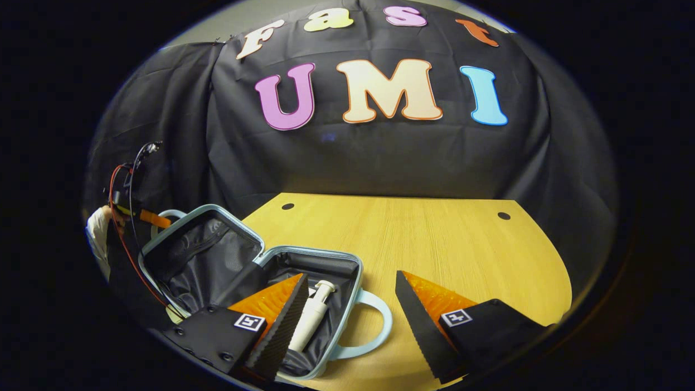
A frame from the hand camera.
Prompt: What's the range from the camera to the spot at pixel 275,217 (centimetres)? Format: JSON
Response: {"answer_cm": 66.4}

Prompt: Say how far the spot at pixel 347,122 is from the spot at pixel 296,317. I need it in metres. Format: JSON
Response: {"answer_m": 0.676}

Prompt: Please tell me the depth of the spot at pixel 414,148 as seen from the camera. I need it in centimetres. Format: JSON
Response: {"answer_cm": 62.3}

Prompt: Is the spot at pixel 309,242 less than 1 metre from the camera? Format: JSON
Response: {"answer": true}

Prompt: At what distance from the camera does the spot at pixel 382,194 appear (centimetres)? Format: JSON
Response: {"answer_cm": 74.0}

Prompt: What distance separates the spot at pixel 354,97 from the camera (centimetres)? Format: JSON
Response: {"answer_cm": 57.8}

